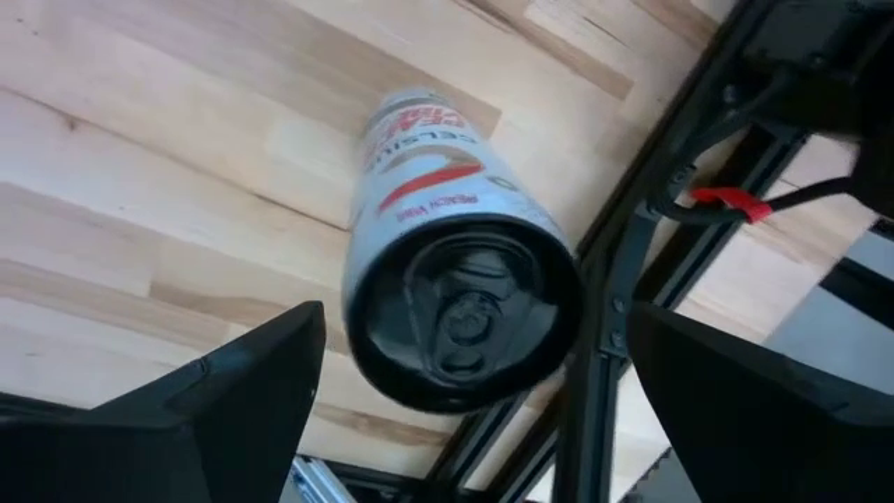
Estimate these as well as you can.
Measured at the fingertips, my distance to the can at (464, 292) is 15 mm.
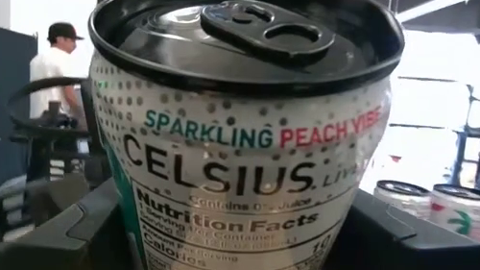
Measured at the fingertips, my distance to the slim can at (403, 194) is 312 mm.
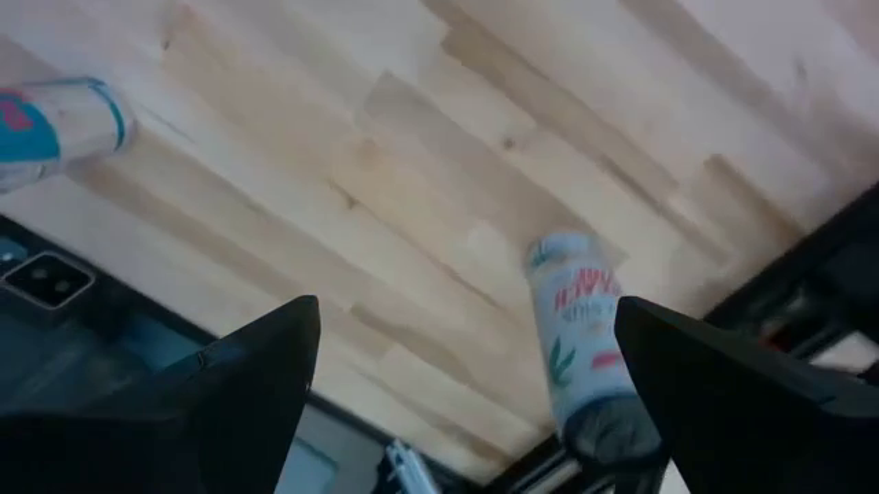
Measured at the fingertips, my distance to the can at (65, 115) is 287 mm.
